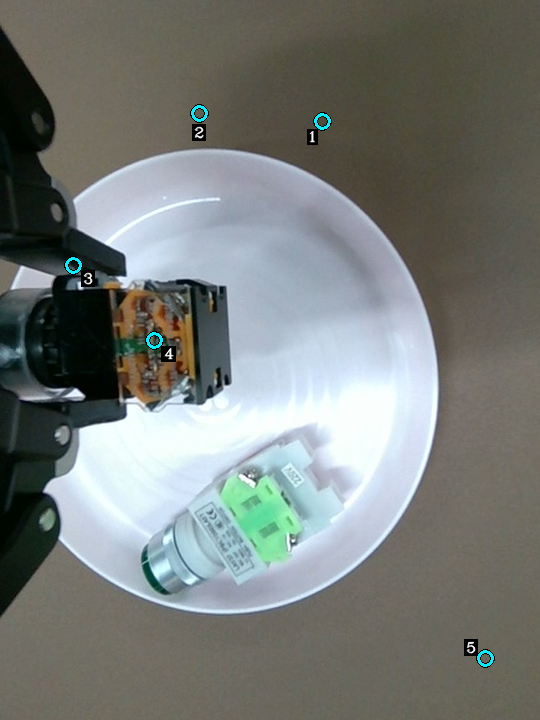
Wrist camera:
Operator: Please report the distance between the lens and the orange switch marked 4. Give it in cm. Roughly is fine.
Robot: 13
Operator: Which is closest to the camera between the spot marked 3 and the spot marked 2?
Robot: spot marked 3
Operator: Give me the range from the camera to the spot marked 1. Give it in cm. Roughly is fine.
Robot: 19
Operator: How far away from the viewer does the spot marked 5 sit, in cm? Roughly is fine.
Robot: 19
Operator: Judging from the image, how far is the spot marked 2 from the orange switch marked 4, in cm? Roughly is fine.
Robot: 12
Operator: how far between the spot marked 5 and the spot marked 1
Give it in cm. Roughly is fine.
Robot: 23
